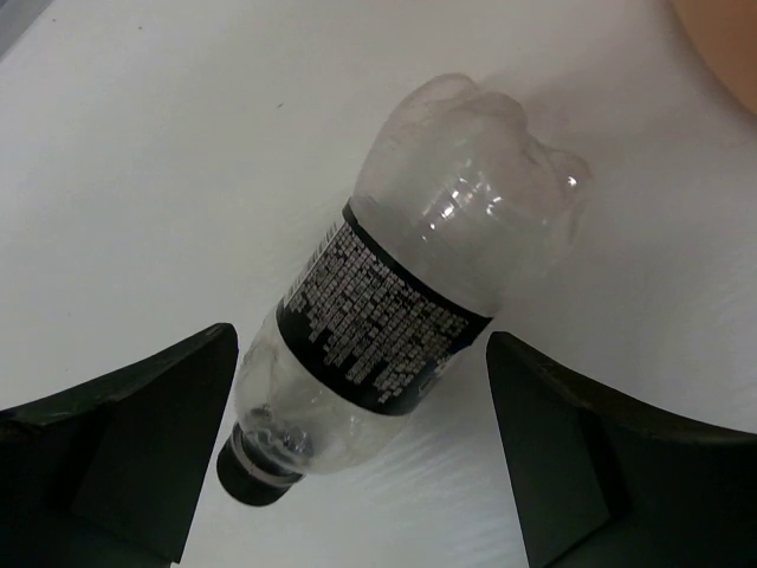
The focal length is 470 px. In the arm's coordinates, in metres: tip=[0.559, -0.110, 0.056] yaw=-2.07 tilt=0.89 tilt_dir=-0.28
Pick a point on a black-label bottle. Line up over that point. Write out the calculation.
Black-label bottle: pixel (401, 320)
Where the gripper would land: (359, 340)
Error right in the picture ≈ 0.020 m
Error up in the picture ≈ 0.010 m
Picture right, in the arm's axes = (cos(yaw), sin(yaw)) = (cos(-2.07), sin(-2.07)) = (-0.479, -0.878)
Picture up, in the arm's axes = (-sin(yaw), cos(yaw)) = (0.878, -0.479)
Move = error right · picture right + error up · picture up = 0.020 · (-0.479, -0.878) + 0.010 · (0.878, -0.479) = (-0.001, -0.022) m
Goal = tip + move = (0.559, -0.110) + (-0.001, -0.022) = (0.558, -0.132) m
Length of the move = √((-0.001)² + (-0.022)²) = 0.022 m
Lined up before the move (within 0.02 m)? 0.022 ≥ 0.02, so no
